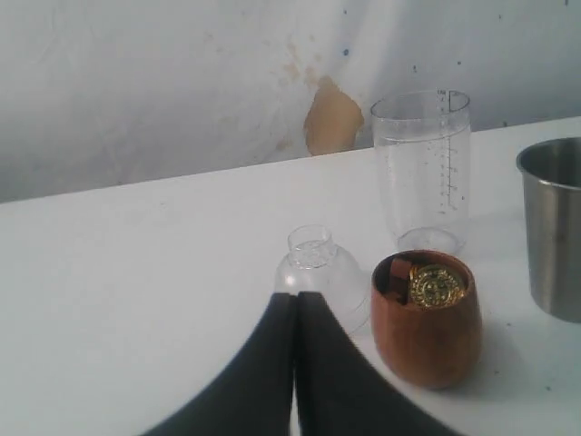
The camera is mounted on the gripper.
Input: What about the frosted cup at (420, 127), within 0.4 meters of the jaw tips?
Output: yes
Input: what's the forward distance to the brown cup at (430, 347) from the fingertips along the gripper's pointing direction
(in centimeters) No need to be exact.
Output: approximately 13 centimeters
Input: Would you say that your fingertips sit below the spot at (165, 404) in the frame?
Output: no
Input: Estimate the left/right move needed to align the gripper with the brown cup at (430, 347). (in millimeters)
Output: 88 millimeters right
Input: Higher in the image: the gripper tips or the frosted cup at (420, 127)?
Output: the frosted cup at (420, 127)
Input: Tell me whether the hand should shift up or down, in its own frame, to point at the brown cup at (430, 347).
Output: down
